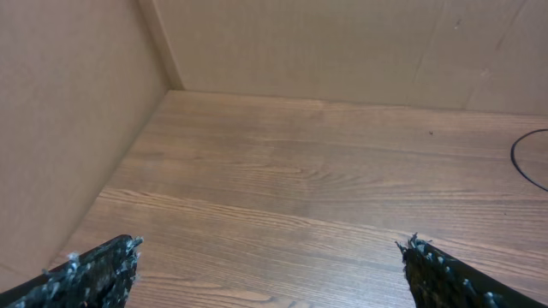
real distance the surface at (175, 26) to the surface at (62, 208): 515 mm
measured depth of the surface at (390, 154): 667 mm
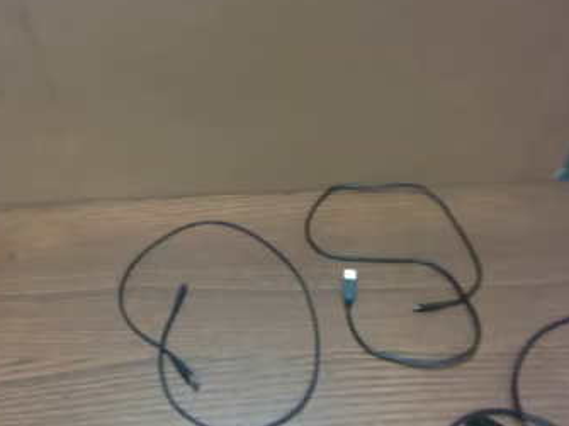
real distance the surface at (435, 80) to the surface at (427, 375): 344 mm
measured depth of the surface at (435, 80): 699 mm
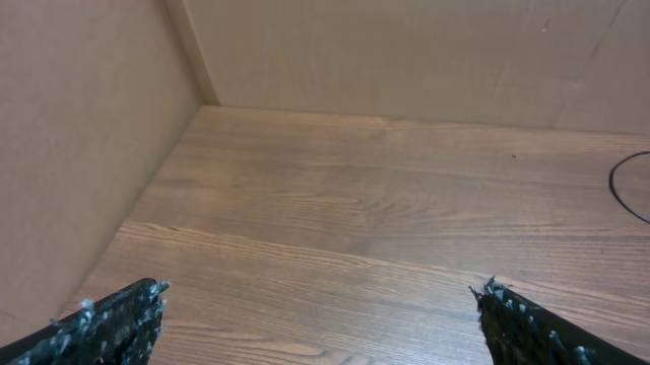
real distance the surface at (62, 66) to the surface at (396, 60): 603 mm
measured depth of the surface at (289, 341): 505 mm
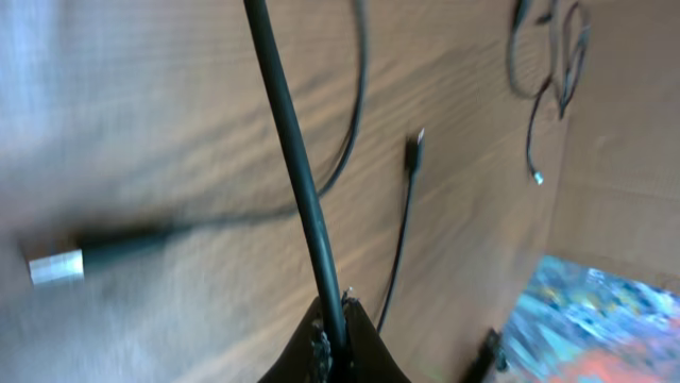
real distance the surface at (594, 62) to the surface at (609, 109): 103 mm
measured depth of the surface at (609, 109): 721 mm
